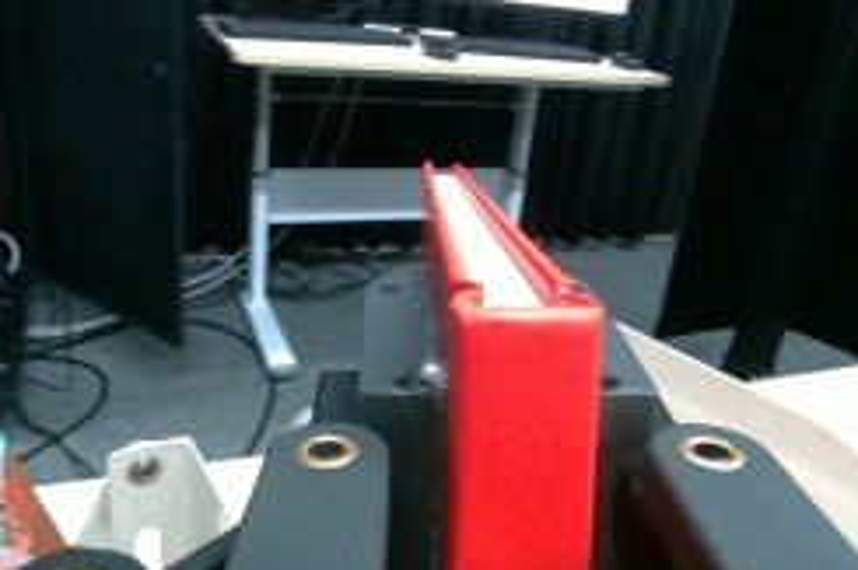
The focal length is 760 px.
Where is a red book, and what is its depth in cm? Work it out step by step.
Location: (537, 410)
Edge pixels: (450, 432), (597, 426)
Size in pixels = √((597 - 450)² + (432 - 426)²) = 147 px
Real size ≈ 1.3 cm
Depth = focal length · real size / size in pixels = 760 · 1.3 / 147 = 6.7 cm
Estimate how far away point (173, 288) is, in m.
1.556
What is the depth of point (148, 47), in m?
1.430
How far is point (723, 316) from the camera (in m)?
1.818
